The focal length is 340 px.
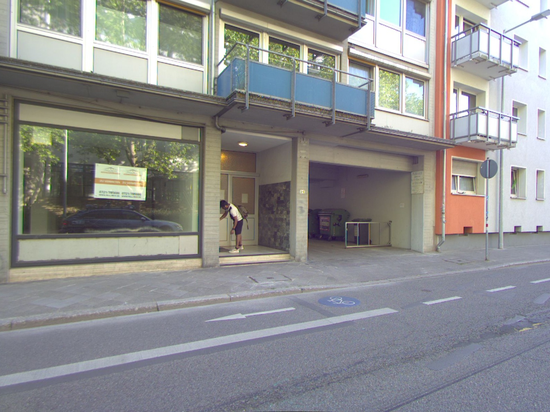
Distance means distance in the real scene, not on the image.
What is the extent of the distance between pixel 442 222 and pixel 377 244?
2.49m

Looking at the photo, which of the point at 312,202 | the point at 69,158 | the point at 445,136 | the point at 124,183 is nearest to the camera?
the point at 124,183

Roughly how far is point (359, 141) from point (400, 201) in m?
3.78

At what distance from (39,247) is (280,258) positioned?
5.46 metres

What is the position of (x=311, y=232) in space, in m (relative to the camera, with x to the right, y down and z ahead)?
(1.94, 1.31, 17.48)

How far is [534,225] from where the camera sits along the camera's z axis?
15445mm

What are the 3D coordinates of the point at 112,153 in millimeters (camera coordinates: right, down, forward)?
(-6160, -1915, 13293)

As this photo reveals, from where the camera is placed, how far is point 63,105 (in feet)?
23.1

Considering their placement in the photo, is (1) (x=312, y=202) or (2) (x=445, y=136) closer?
(2) (x=445, y=136)

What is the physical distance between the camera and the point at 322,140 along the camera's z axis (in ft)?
33.2

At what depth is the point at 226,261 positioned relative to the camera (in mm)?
8607

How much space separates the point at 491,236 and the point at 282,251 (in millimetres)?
9903

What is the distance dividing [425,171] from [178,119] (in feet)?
28.0

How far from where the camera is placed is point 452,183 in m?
12.9

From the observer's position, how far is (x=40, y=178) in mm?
11239

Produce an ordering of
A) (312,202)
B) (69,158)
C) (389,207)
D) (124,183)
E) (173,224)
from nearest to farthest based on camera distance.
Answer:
(124,183) → (173,224) → (389,207) → (69,158) → (312,202)

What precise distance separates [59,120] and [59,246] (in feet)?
7.95

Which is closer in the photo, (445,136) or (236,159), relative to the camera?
(236,159)

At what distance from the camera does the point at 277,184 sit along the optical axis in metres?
10.3

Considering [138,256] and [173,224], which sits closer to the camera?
[138,256]

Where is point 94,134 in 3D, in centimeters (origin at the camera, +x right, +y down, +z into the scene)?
(-396, -153, 773)

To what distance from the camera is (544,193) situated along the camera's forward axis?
15.5 m

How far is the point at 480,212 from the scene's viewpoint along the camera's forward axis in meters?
13.1
